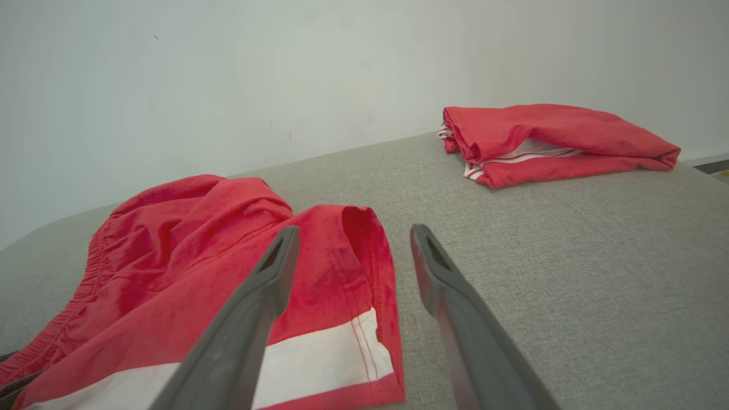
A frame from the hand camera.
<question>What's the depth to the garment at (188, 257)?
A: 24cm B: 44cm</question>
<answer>A</answer>
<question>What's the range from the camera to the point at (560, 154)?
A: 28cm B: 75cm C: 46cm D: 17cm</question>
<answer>A</answer>
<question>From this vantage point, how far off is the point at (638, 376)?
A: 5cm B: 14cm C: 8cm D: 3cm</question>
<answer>B</answer>
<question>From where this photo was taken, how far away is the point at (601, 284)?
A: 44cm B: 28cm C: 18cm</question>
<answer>C</answer>
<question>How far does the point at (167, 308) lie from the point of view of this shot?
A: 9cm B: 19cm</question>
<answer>B</answer>
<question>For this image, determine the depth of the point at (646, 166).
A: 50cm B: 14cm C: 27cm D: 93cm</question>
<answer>C</answer>
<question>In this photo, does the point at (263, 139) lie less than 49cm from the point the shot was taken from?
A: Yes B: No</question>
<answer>B</answer>
